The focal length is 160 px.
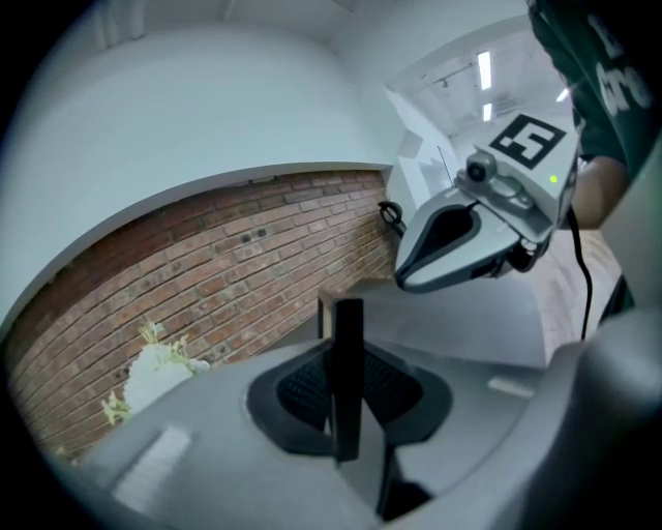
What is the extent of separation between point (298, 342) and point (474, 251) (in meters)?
0.626

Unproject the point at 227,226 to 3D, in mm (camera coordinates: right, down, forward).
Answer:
(-444, -150, 547)

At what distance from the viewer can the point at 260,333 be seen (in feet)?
1.947

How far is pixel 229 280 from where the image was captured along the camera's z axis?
21.40 inches

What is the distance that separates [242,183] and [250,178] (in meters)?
0.057

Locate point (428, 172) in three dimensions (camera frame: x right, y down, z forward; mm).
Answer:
(1168, -1164, 1666)

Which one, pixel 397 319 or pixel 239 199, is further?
pixel 239 199

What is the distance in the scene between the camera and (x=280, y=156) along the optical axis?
21.90 inches

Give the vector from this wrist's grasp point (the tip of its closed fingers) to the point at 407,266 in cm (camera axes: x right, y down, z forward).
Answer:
(5.3, -5.1, 2.0)

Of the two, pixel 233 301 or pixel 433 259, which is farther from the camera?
pixel 233 301

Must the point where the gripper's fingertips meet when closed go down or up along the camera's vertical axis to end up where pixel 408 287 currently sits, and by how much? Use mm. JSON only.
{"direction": "up", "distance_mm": 33}

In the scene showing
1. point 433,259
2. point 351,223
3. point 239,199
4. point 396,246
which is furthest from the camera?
point 396,246

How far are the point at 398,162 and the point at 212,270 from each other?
4.493 feet

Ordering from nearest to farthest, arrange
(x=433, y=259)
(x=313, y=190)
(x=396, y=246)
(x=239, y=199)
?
(x=433, y=259)
(x=239, y=199)
(x=313, y=190)
(x=396, y=246)

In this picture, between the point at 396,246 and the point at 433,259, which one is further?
the point at 396,246

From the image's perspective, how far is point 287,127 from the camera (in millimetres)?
574

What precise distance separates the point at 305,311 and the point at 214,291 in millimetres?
408

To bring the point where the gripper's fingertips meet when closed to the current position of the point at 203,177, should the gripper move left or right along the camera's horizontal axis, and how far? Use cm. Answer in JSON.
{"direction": "left", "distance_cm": 45.2}

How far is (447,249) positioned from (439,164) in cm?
285.2

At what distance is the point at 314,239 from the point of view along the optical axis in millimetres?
791

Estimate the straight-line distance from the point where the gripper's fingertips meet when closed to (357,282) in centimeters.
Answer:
84.3

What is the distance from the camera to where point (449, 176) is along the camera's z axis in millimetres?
1650

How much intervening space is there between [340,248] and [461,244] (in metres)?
0.787

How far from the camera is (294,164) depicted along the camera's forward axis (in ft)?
1.983

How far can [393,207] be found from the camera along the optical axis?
0.840m

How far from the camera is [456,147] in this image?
3726mm

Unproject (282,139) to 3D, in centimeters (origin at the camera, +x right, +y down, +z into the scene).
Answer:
(-23.9, -54.7, 56.2)
